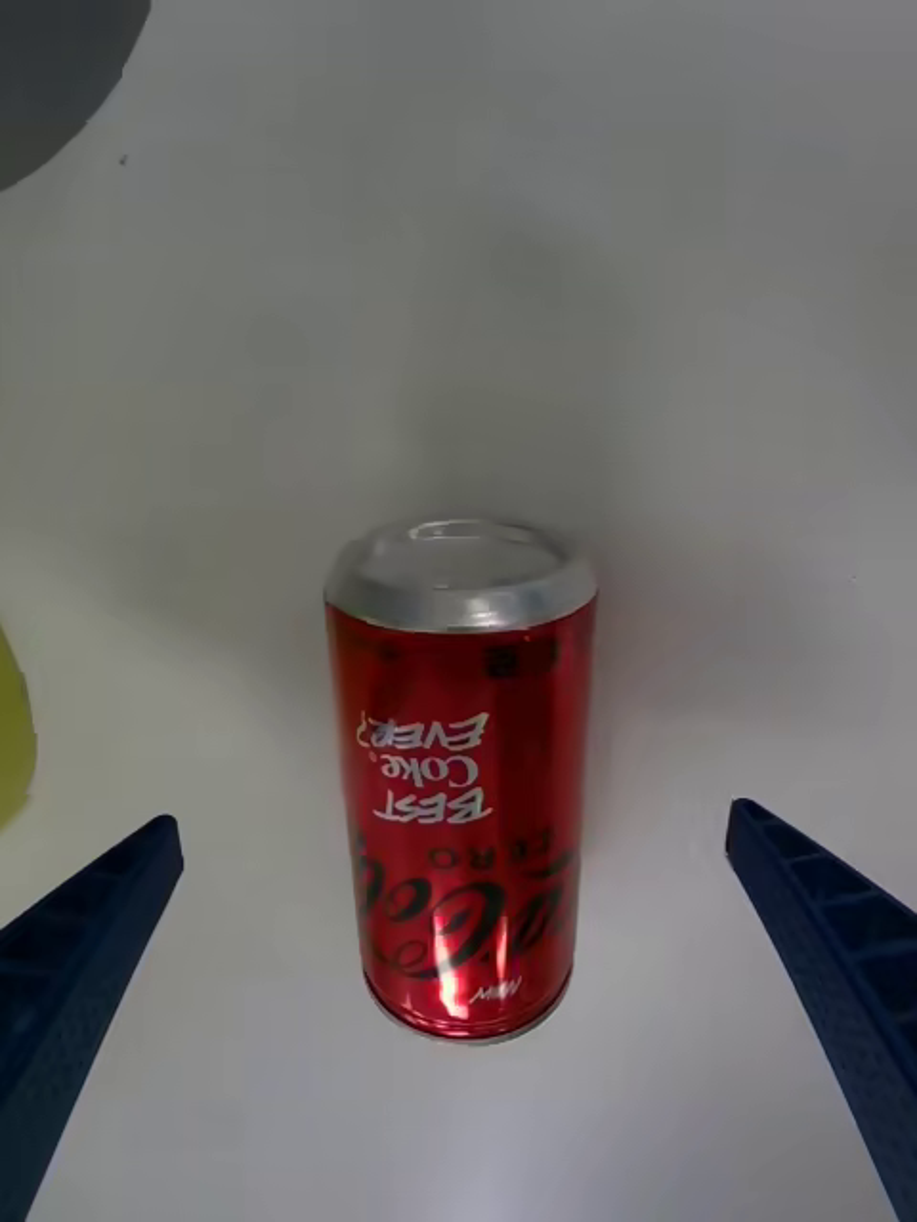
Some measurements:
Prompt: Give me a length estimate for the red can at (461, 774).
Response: Somewhere around 11.4 cm.

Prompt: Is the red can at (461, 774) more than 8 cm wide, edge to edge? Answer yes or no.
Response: no

